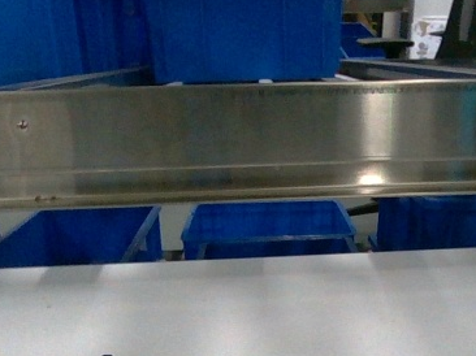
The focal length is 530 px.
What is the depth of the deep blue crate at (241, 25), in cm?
85.7
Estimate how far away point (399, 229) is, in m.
0.937
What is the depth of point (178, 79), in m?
0.877
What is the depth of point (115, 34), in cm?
88.0
